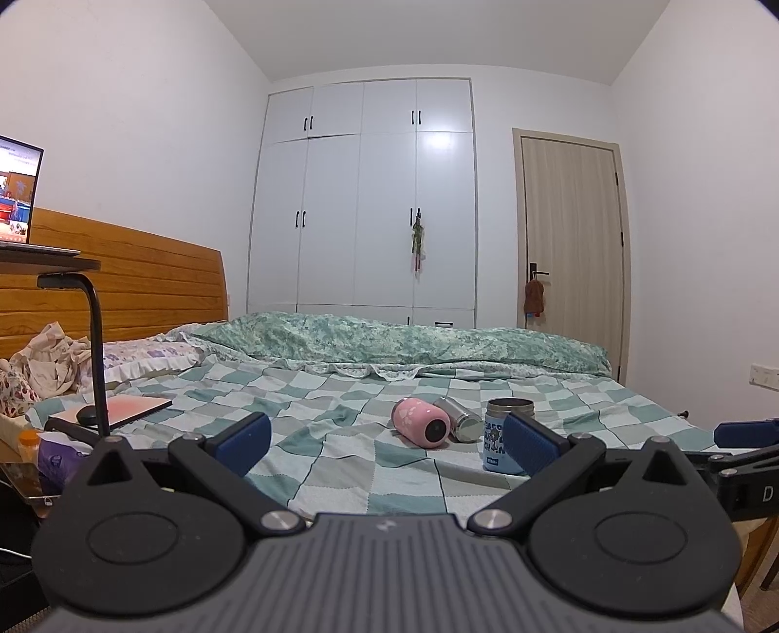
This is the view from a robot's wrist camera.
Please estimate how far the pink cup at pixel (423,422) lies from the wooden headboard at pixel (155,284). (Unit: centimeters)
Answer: ~157.8 cm.
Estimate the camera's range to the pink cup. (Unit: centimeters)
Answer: ~63.7 cm.
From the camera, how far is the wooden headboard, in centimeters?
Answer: ~154.6 cm.
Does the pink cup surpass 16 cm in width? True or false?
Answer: False.
